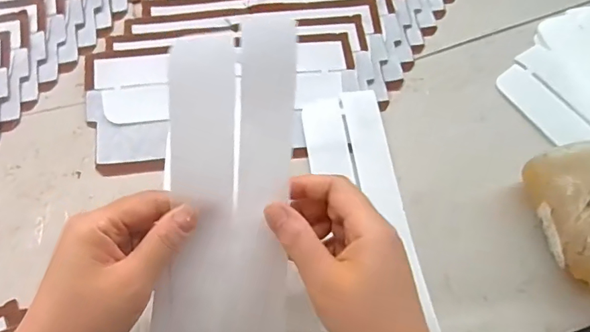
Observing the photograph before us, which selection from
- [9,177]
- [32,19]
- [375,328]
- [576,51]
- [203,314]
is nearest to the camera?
[375,328]

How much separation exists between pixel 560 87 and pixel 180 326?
0.410 m

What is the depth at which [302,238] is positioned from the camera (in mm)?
254

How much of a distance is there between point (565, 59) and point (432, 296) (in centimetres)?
27.7

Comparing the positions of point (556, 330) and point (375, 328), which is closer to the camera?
point (375, 328)

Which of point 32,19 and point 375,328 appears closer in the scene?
point 375,328

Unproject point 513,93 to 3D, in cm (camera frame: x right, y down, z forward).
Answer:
(19.8, -6.6, 46.9)

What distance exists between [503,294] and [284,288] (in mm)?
183

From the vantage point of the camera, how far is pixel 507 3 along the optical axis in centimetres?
51.8

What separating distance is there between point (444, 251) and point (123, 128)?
11.26 inches

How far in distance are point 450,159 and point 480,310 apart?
0.419 feet

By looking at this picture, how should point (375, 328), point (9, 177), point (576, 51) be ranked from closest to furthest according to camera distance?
point (375, 328) < point (9, 177) < point (576, 51)

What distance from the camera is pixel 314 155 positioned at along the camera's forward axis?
16.05 inches

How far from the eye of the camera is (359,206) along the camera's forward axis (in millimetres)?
265

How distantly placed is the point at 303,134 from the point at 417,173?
0.101 m

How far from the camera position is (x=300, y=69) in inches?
17.41

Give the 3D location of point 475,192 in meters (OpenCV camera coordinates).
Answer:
(0.145, 0.023, 0.412)

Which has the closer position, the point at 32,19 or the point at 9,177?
the point at 9,177

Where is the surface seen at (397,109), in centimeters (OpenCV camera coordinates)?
(8.9, -5.0, 44.4)

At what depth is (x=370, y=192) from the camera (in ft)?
1.316

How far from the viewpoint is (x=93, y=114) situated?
0.398 m

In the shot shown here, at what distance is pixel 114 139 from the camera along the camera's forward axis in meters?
0.392

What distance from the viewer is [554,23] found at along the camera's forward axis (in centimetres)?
50.7
